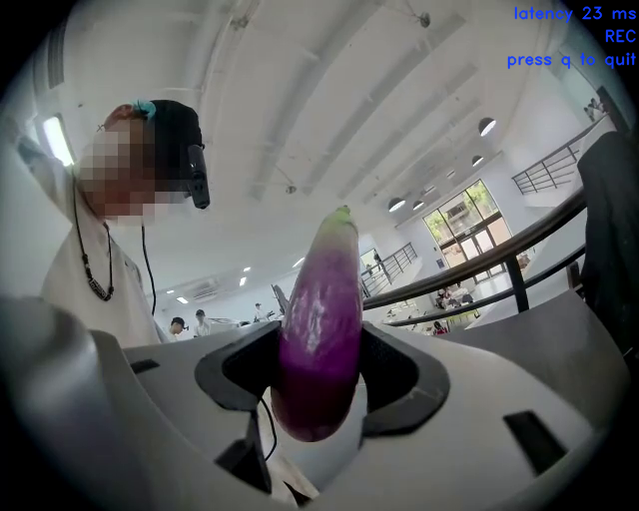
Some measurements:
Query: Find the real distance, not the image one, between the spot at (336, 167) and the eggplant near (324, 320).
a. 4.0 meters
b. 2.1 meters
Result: a
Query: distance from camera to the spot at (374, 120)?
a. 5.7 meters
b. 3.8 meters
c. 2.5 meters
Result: c
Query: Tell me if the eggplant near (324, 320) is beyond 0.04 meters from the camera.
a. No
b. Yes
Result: b
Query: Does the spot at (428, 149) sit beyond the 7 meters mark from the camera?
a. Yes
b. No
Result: b
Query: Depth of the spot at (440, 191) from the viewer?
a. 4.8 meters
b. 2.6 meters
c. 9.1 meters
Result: a
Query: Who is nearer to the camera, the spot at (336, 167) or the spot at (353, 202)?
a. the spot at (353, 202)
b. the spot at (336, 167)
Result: b
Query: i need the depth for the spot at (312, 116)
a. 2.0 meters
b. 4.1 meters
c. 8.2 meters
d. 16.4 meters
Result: a
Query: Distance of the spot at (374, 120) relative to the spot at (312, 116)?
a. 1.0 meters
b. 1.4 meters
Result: b
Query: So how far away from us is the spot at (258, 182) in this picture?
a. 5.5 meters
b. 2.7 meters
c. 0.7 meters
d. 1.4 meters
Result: b
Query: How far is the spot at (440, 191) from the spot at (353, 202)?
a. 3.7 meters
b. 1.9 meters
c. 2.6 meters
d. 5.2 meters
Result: a
